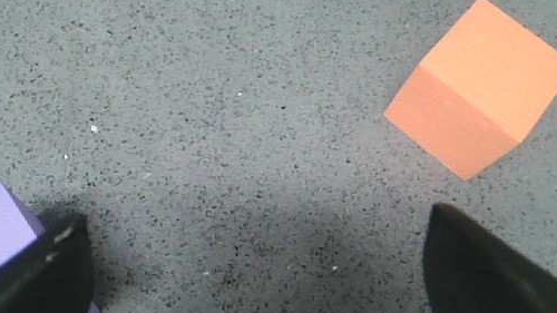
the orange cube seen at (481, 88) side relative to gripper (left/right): right
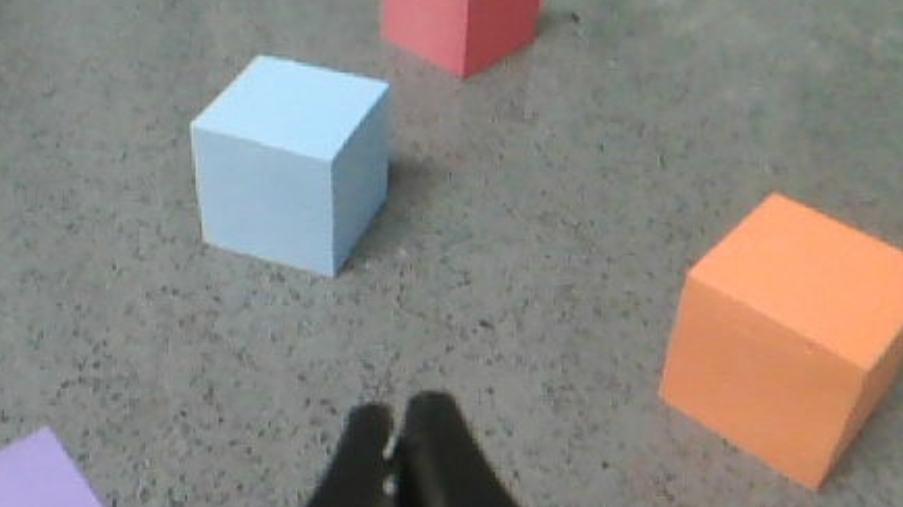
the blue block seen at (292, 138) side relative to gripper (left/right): left
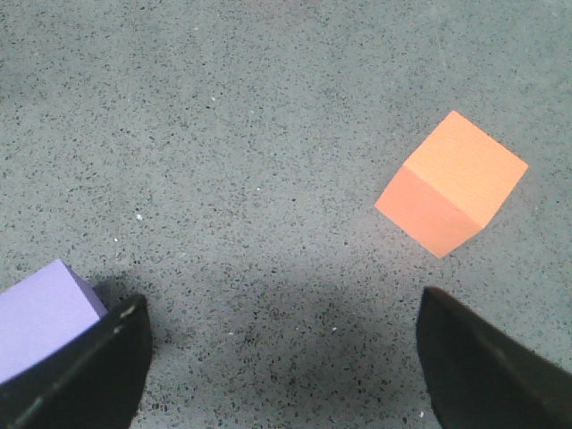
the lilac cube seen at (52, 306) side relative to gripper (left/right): left
